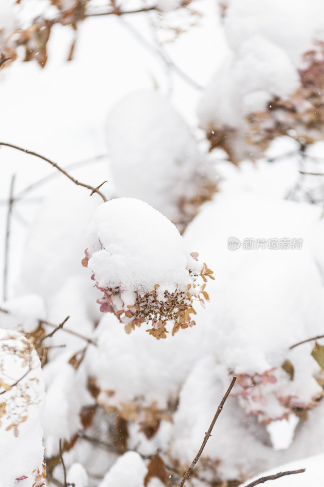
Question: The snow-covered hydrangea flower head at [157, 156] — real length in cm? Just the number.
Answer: 19.6

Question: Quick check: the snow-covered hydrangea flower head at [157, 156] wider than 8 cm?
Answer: yep

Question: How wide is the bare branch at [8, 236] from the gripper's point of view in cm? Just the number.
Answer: 0.5

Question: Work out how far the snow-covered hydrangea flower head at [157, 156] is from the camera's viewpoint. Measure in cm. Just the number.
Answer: 80.3

